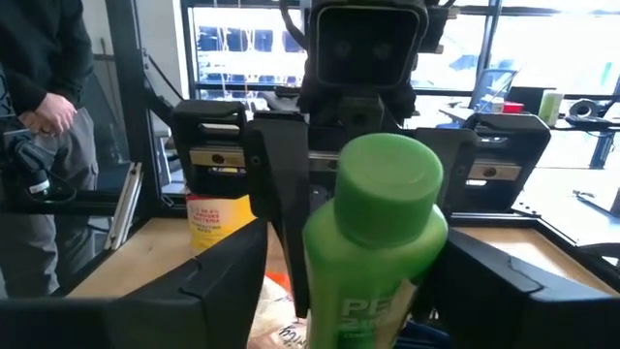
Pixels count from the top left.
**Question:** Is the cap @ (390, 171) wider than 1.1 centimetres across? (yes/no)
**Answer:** yes

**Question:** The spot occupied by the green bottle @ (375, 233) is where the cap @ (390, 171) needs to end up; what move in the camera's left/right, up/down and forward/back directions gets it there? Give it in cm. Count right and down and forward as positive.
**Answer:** [-0.3, 1.3, 0.0]

